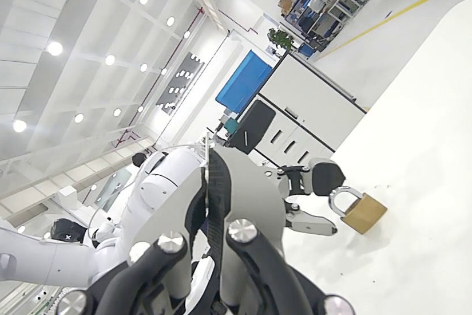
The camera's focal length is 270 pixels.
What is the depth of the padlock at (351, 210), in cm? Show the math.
Actual size ≈ 4.2 cm
Opposite edges: (344, 222), (364, 193)
Size in pixels = √((364 - 344)² + (222 - 193)²) = 35 px
Depth = focal length × actual size / size in pixels = 270 × 4.2 / 35 = 32.4 cm
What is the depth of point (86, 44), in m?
4.33
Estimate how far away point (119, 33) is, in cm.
482.6
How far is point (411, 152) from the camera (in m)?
0.35
